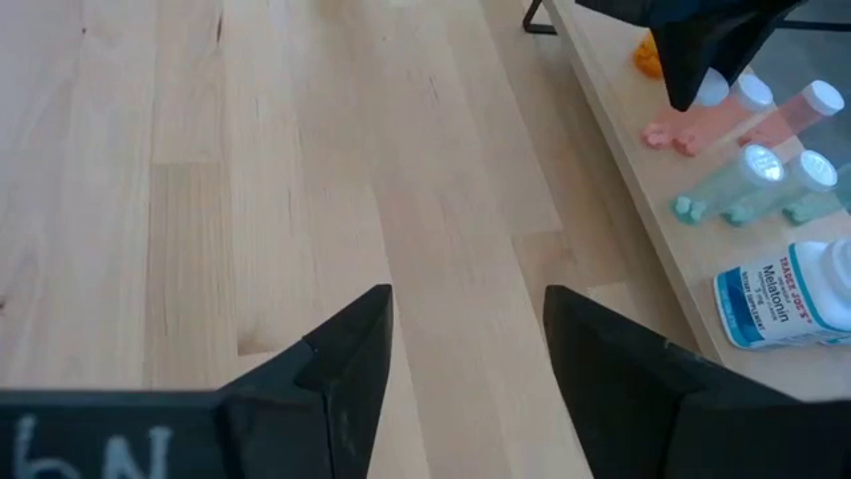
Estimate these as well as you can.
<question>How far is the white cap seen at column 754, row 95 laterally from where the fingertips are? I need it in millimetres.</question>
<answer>208 millimetres right</answer>
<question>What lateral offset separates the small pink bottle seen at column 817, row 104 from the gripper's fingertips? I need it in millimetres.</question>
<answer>269 millimetres right</answer>
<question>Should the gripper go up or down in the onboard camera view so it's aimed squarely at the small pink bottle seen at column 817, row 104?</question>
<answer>up</answer>
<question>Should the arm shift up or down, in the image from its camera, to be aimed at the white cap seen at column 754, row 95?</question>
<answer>up</answer>
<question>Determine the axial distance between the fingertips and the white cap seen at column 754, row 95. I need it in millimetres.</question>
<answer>205 millimetres</answer>
